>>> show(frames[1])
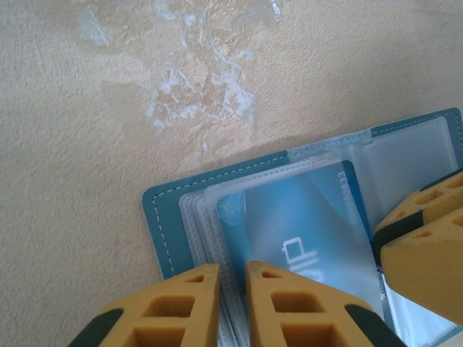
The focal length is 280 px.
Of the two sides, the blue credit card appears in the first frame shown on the right.
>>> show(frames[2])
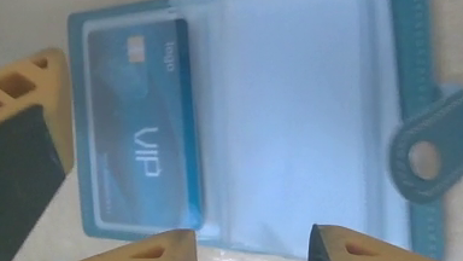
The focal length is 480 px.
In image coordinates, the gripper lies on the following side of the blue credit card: right.
